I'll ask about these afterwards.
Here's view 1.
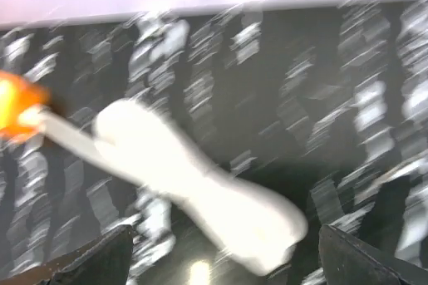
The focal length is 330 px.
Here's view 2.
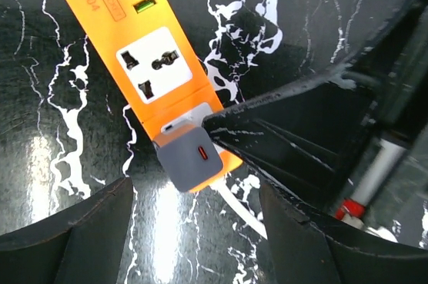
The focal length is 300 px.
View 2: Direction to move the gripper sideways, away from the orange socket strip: right.
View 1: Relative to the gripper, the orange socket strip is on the left.
